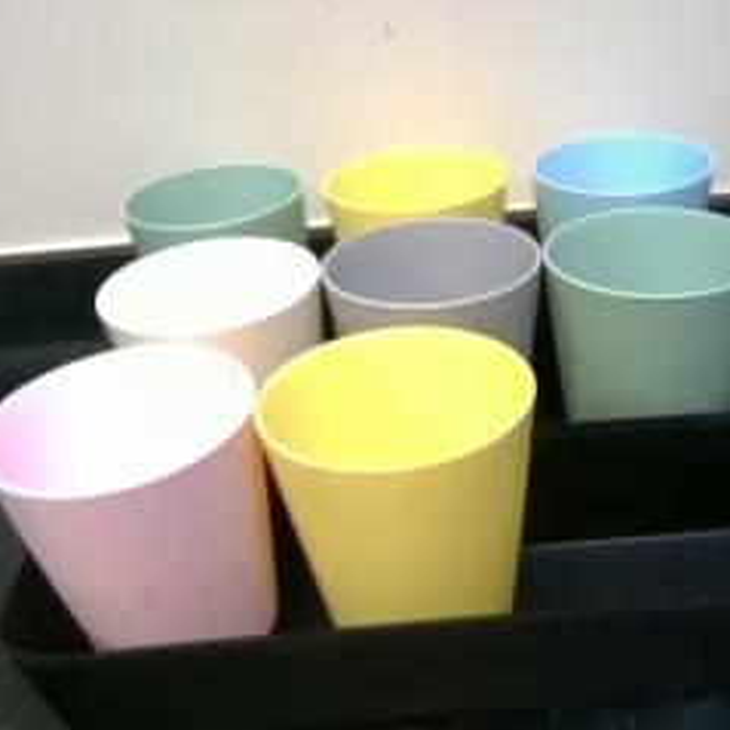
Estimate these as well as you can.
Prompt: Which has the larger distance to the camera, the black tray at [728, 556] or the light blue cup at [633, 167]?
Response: Looks like the light blue cup.

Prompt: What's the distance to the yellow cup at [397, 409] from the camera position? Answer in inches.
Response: Close to 11.9 inches.

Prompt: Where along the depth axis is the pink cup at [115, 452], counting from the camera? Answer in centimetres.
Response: The depth is 29.8 centimetres.

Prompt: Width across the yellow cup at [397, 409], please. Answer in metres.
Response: That'd be about 0.064 metres.

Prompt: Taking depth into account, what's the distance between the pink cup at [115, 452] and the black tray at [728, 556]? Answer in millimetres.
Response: Close to 199 millimetres.

